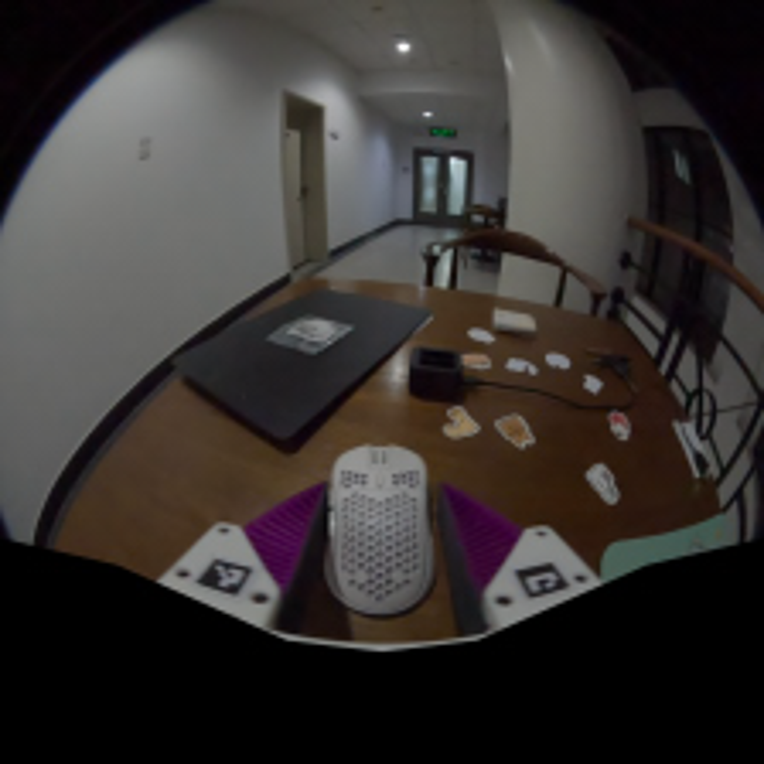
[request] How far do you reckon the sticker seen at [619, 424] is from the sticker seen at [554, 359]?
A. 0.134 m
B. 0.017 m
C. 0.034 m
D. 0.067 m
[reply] A.
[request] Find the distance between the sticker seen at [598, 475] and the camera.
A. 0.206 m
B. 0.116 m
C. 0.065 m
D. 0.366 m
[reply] A.
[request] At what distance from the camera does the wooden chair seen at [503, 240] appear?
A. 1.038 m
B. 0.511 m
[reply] A.
